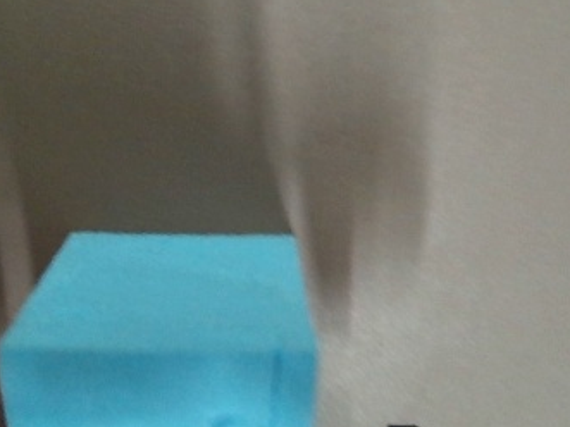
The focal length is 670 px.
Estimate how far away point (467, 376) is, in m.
0.187
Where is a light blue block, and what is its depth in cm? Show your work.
Position in the image: (155, 358)
Edges: (8, 419), (311, 423)
Span in the image = sqrt((311 - 8)**2 + (423 - 419)**2) = 303 px
Real span ~ 5.4 cm
Distance = focal length * real span / span in the image = 670 * 5.4 / 303 = 11.9 cm
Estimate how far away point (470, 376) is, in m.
0.187
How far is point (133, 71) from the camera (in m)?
0.162
